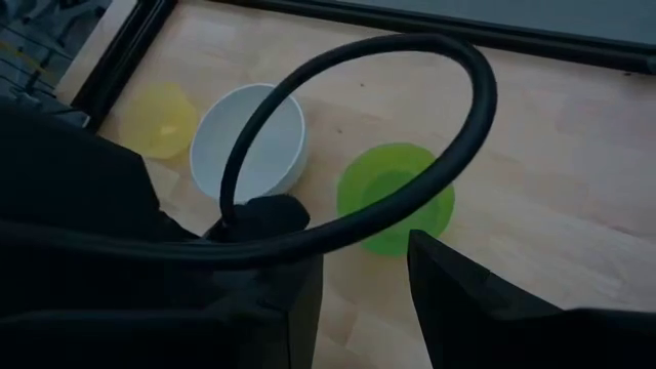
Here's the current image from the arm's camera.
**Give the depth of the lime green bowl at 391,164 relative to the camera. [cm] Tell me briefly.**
38.7 centimetres from the camera.

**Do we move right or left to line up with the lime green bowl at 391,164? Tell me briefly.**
Looks like right.

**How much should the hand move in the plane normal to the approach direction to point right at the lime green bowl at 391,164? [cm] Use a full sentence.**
The gripper should go 5.9 centimetres to the right and 5.8 centimetres down.

